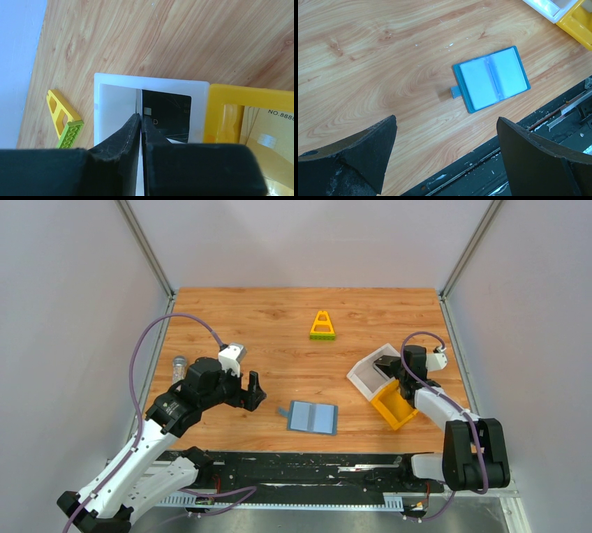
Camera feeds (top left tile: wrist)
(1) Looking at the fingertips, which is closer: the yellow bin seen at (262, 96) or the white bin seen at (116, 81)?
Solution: white bin
